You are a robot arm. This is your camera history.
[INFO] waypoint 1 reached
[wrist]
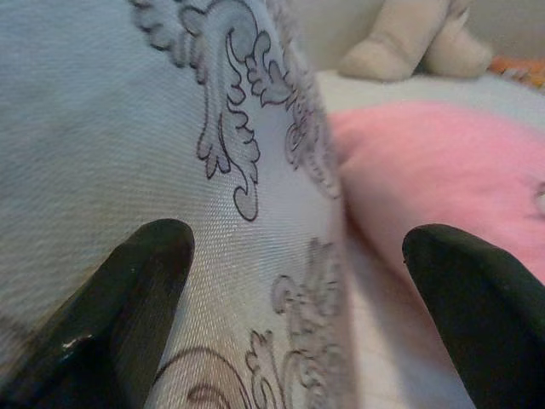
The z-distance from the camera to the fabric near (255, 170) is 17.3 cm.
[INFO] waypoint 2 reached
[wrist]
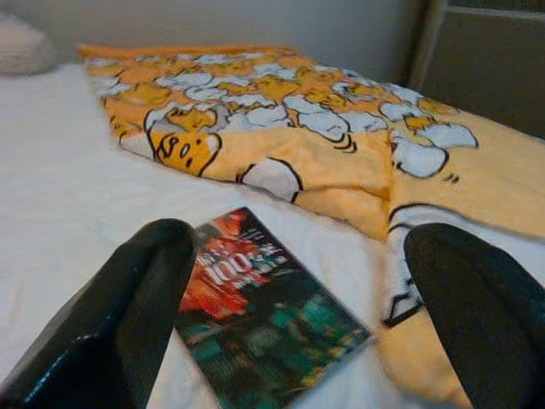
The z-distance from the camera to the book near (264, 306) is 31.9 cm.
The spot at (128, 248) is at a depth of 7.8 cm.
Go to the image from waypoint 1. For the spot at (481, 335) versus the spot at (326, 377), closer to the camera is the spot at (481, 335).
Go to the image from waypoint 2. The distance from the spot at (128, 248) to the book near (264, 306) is 25.6 cm.
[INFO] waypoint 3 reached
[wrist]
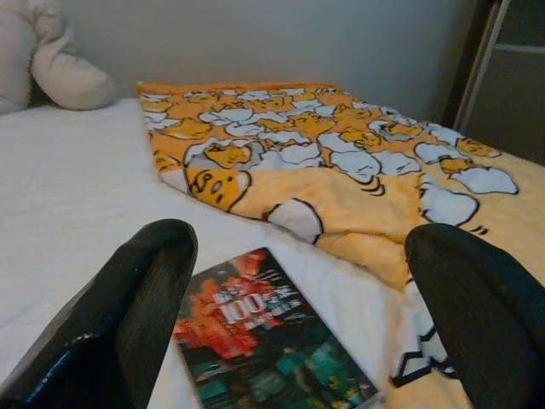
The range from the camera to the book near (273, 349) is 32.4 cm.
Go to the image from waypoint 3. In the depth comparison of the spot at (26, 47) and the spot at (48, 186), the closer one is the spot at (48, 186).
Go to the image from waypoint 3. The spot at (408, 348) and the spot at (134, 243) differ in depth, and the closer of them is the spot at (134, 243).
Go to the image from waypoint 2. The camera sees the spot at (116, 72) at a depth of 91.6 cm.
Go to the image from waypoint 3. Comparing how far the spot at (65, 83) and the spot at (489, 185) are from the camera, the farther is the spot at (65, 83).
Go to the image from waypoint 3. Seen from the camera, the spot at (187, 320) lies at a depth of 34.5 cm.
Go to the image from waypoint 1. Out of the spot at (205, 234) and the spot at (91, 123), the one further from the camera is the spot at (205, 234).
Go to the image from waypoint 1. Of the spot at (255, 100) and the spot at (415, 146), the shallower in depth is the spot at (255, 100).
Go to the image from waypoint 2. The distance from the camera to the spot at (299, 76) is 99.9 cm.
